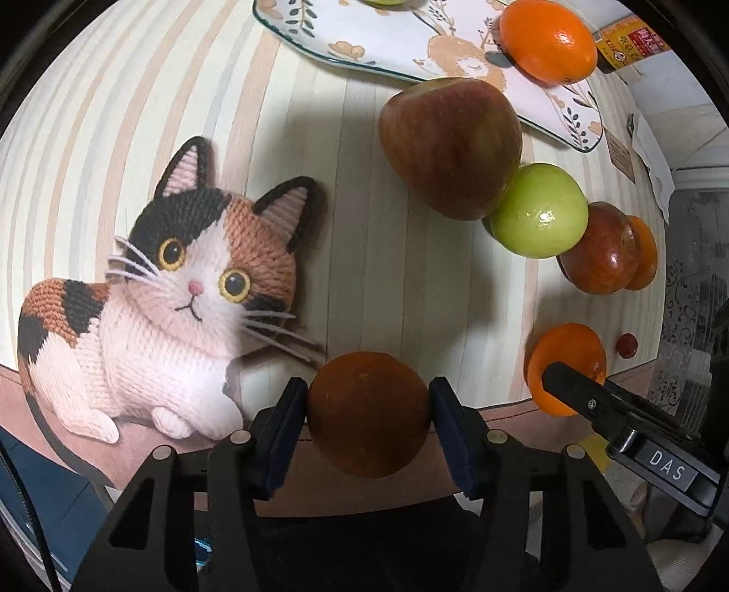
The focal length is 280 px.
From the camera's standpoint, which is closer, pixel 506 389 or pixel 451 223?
pixel 451 223

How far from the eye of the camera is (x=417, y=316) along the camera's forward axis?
0.142m

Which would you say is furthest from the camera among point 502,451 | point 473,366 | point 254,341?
point 473,366

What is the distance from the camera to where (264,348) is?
128 mm

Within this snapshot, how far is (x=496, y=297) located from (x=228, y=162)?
16.3 centimetres

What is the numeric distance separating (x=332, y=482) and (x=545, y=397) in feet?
0.456

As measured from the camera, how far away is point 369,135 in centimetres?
12.4

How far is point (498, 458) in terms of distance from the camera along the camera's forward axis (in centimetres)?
6.3

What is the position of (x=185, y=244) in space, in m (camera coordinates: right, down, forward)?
(-0.088, -0.032, 0.112)

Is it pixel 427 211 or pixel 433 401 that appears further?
pixel 427 211

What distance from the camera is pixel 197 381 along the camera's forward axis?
0.121m

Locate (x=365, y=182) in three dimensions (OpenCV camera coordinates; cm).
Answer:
(-0.1, -6.3, 12.7)

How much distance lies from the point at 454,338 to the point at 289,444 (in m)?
0.103

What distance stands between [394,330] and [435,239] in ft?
0.171

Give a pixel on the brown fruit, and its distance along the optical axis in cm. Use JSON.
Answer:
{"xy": [368, 412], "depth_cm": 9.3}

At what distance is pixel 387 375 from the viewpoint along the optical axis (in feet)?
0.331

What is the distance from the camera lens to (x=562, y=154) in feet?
0.506

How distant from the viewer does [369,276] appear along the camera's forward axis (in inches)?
5.28
